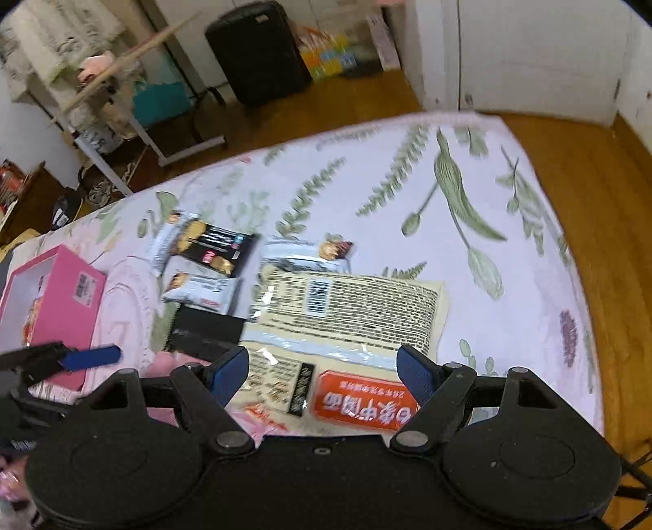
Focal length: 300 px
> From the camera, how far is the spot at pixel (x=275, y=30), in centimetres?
The camera is 99.0 cm from the spot at pixel (x=275, y=30).
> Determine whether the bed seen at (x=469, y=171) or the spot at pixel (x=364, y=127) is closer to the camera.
The bed seen at (x=469, y=171), I think.
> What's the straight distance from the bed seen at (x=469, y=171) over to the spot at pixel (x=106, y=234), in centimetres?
Roughly 61.9 cm in a straight line.
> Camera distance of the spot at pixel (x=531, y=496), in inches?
Roughly 1.3 in.
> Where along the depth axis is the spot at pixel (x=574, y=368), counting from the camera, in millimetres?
I'd estimate 206 mm.
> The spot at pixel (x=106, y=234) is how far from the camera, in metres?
The depth is 0.482 m.
